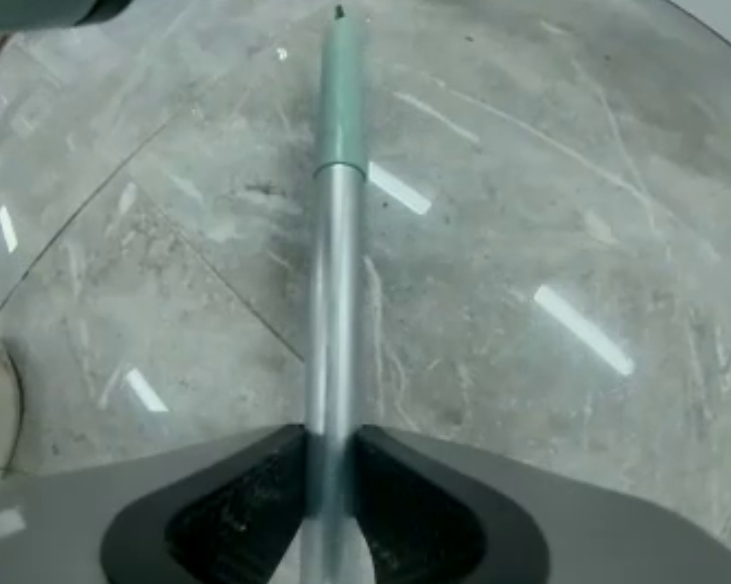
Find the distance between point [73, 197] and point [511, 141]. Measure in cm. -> 28 centimeters.
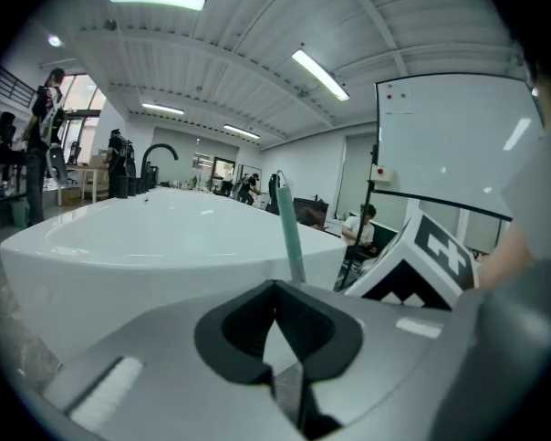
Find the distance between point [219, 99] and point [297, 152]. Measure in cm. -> 270 centimeters.
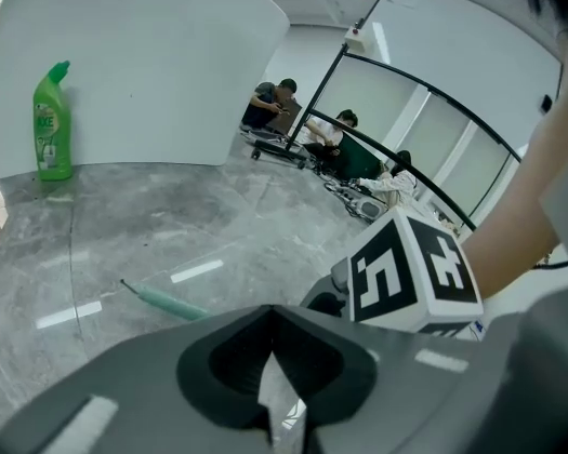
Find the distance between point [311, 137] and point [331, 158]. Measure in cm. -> 37 centimeters.
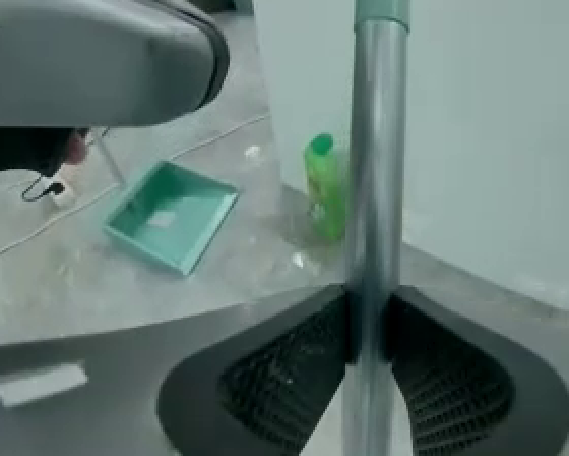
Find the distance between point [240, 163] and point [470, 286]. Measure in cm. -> 63 centimeters.
